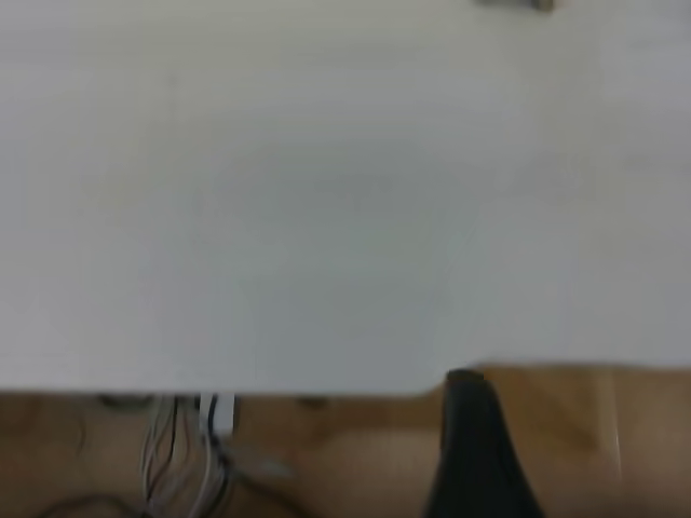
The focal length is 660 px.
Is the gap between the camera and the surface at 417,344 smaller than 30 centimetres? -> Nope
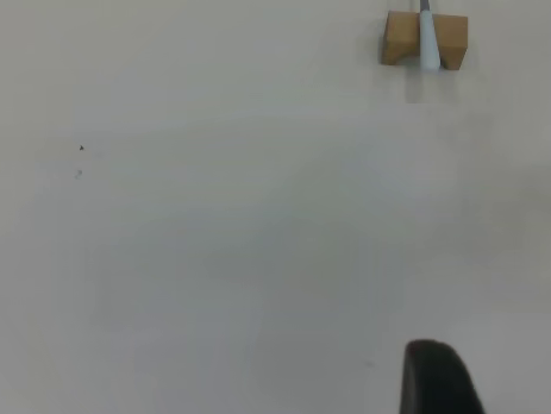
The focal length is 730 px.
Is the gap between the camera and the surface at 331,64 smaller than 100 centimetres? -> Yep
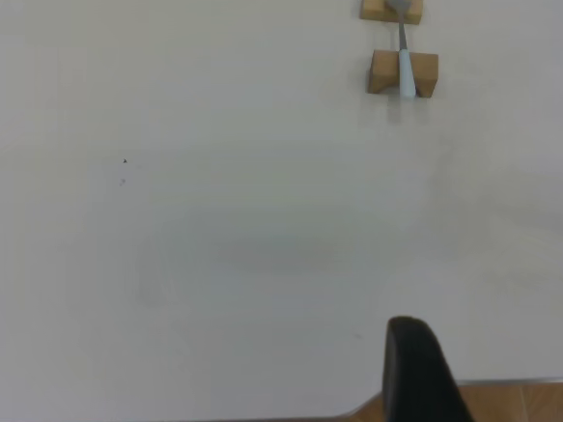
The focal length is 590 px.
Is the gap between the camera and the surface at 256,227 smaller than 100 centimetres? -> Yep
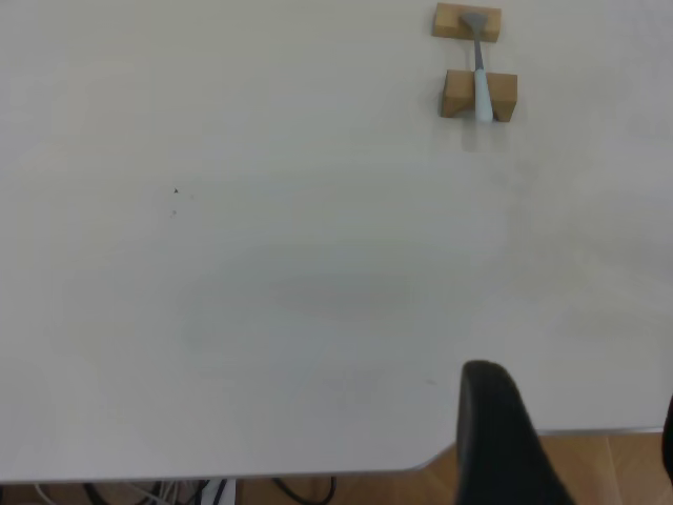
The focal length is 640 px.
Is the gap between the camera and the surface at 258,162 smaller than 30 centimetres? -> Nope
